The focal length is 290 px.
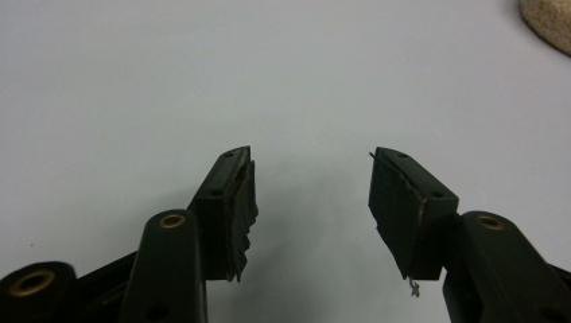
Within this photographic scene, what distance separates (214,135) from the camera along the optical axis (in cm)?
16.8

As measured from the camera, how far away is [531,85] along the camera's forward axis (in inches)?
8.46

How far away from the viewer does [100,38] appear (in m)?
0.20

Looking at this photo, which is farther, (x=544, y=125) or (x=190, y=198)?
(x=544, y=125)

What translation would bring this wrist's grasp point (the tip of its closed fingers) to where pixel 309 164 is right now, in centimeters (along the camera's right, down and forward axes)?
(0.3, 0.0, 5.1)

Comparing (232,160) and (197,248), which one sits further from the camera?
(232,160)

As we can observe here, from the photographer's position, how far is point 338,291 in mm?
129

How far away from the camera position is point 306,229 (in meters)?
0.14

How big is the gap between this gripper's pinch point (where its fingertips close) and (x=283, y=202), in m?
0.04

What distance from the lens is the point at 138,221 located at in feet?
0.46

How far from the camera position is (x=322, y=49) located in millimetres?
217

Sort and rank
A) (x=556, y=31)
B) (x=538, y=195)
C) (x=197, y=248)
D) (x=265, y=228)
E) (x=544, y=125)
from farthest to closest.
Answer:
1. (x=556, y=31)
2. (x=544, y=125)
3. (x=538, y=195)
4. (x=265, y=228)
5. (x=197, y=248)

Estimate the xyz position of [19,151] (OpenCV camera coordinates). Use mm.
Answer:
(-140, -5, 153)

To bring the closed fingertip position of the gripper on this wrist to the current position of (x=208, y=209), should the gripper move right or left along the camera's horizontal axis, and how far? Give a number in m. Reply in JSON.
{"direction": "left", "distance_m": 0.030}

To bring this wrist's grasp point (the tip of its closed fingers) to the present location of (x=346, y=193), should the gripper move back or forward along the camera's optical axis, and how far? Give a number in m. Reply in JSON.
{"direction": "forward", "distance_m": 0.044}

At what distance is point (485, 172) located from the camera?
170 mm

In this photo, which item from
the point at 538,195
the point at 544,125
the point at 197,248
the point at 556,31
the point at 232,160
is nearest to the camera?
the point at 197,248

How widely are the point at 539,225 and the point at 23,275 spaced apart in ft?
0.69

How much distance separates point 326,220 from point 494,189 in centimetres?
10.1

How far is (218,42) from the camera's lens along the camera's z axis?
212mm

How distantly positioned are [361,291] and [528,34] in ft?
0.89

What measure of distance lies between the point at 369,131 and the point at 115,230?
0.15 meters

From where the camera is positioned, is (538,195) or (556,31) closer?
(538,195)

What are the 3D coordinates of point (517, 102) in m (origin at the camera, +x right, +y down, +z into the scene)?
(0.163, -0.041, 0.204)

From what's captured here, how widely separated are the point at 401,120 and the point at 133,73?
0.17 m

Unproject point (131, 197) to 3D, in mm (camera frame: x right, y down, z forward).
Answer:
(-77, 18, 145)

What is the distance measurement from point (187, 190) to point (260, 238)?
1.78 inches
